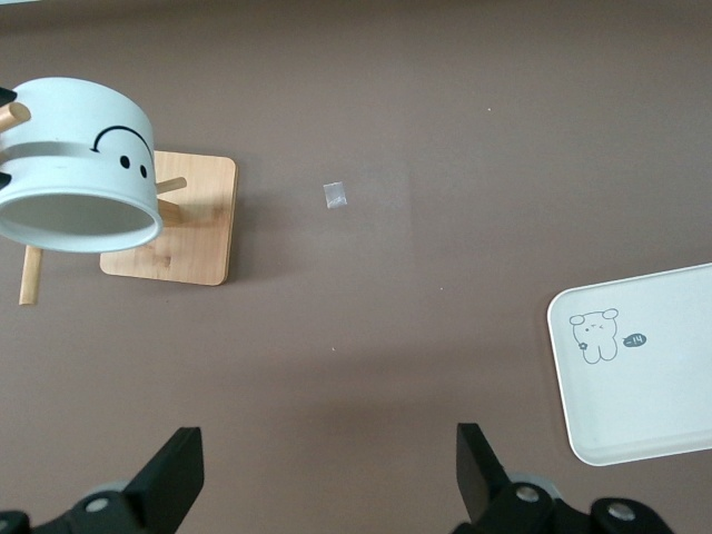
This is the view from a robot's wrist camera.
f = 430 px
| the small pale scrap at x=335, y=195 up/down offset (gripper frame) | up 5 in |
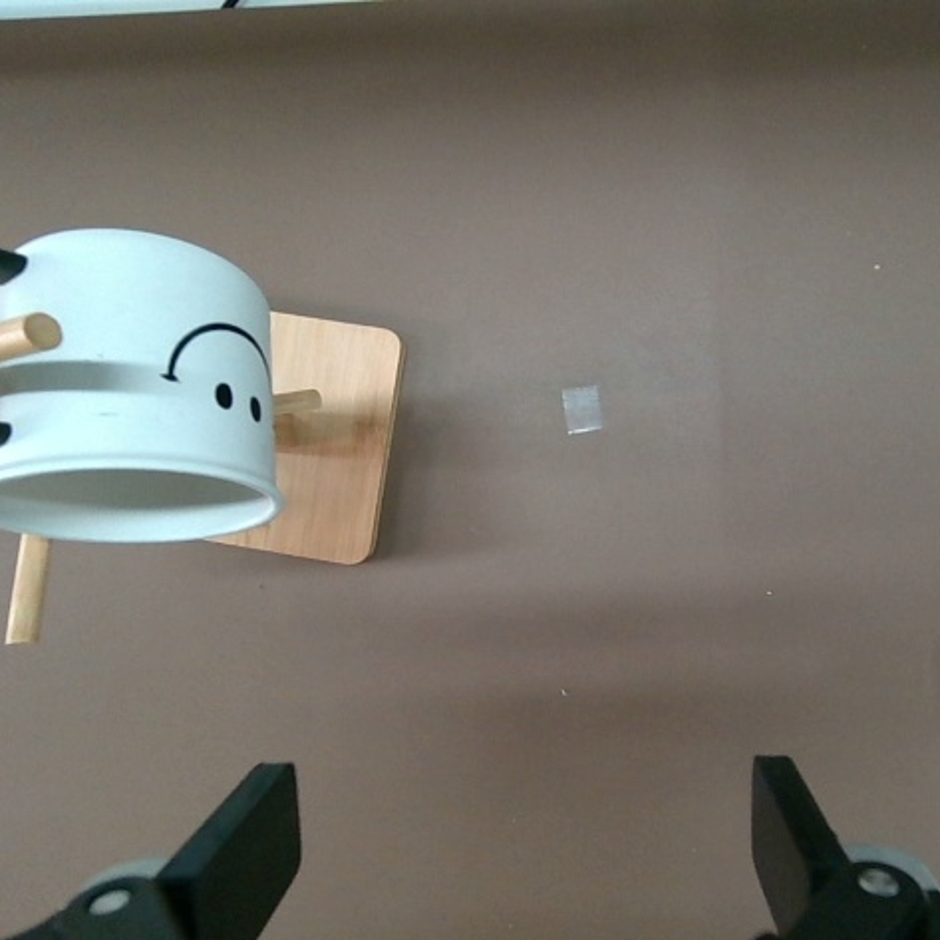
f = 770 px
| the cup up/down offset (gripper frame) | up 3 in |
